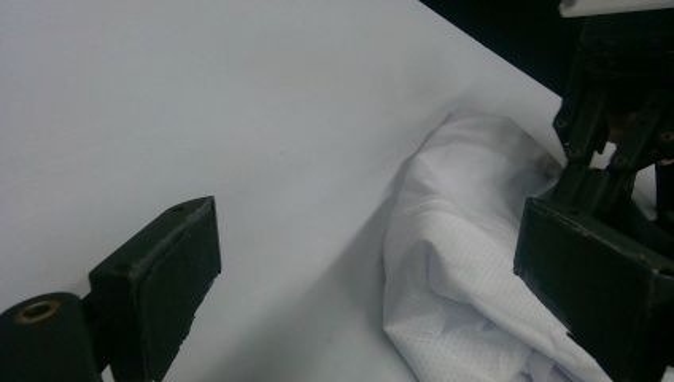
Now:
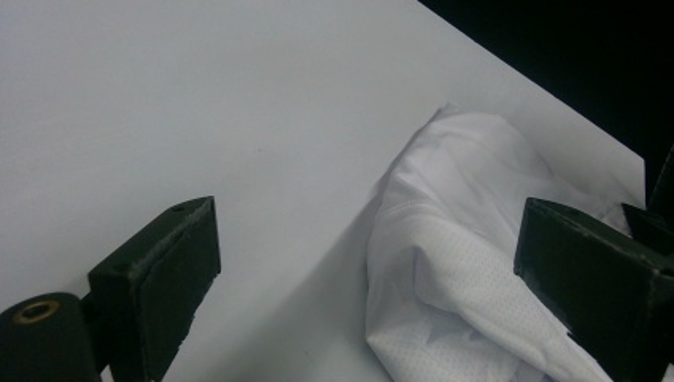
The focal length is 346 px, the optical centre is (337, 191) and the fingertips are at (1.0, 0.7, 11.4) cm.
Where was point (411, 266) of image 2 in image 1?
[425, 259]
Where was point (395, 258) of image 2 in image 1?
[409, 252]
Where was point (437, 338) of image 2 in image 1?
[452, 328]
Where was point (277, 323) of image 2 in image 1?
[299, 313]
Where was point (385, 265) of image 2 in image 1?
[400, 259]
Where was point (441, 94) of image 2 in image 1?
[450, 99]
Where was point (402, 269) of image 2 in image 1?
[416, 263]
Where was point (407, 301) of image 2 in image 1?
[422, 293]
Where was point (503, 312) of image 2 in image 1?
[511, 302]
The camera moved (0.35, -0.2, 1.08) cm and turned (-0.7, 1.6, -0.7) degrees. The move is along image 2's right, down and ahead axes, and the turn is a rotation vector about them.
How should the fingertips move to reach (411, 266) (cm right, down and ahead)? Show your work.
Same point in image 1: (425, 259)
Lens distortion: small, but the shift is too small to rely on once the turn is undone
Estimated depth ≈ 13.8 cm
Right of the camera = (x − centre x) × depth / focal length = (411 − 337) × 13.8 / 346 = 3.0 cm
Down from the camera = (y − centre y) × depth / focal length = (266 − 191) × 13.8 / 346 = 3.0 cm
Offset = (right, down, depth) − fingertips = (3.0, 3.0, 13.8) − (1.0, 0.7, 11.4) = (2.0, 2.3, 2.4) cm
If I closed now, would that point be between the fingertips? no
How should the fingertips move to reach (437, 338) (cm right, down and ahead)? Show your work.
Same point in image 1: (452, 328)
Lens distortion: small
Corrected for the turn = (452, 328) rotated by (0.7, -1.6, 0.7) degrees = (439, 323)
Shift in y = 323 − 338 = -15 px
Pixels from centre = 323 − 191 = 132 px
Depth = (focal length × move down − pixels from centre × move ahead) / shift = (346 × (-0.2) − 132 × 1.08) / (-15) = (-69.2 − 142.56) / (-15) = -211.76 / (-15) = 14.1 cm
Right of the camera = (x − centre x) × depth / focal length = (437 − 337) × 14.1 / 346 = 4.1 cm
Down from the camera = (y − centre y) × depth / focal length = (338 − 191) × 14.1 / 346 = 6.0 cm
Offset = (right, down, depth) − fingertips = (4.1, 6.0, 14.1) − (1.0, 0.7, 11.4) = (3.1, 5.3, 2.7) cm
If I closed now, would that point be between the fingertips? no
